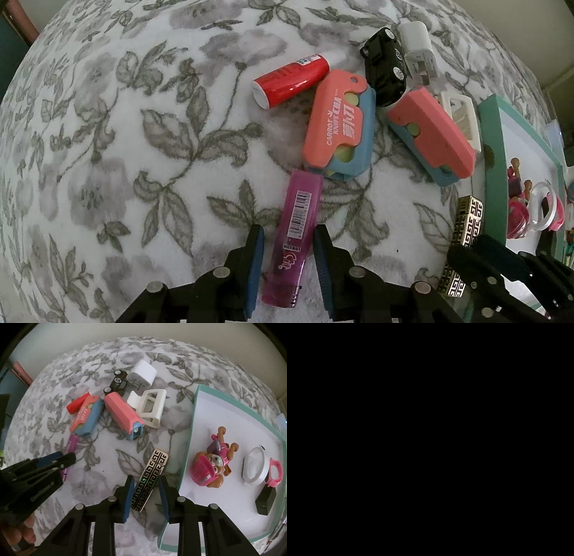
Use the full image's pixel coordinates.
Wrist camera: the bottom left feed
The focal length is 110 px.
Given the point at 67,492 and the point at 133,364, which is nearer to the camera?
the point at 67,492

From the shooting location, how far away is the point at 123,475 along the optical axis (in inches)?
5.57

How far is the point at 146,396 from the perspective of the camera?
141 millimetres

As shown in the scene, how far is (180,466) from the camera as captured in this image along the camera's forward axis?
0.138 meters

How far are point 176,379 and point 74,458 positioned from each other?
0.224 metres

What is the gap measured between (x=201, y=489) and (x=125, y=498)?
0.102 m

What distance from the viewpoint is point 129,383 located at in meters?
0.169

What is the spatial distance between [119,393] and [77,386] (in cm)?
14.4

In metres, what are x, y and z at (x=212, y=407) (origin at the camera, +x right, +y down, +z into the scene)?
(0.112, -0.069, 0.151)

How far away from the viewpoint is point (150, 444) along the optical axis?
14.8cm

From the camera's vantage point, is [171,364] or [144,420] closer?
[144,420]

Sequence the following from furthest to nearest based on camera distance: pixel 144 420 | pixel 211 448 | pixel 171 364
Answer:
pixel 171 364
pixel 144 420
pixel 211 448

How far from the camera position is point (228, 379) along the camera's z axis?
15.8 centimetres

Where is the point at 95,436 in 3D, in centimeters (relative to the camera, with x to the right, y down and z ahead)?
(-7.7, -2.0, 15.8)

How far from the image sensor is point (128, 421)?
4.50 inches

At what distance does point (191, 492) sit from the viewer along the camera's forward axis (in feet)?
0.416

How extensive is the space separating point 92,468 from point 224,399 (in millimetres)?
235
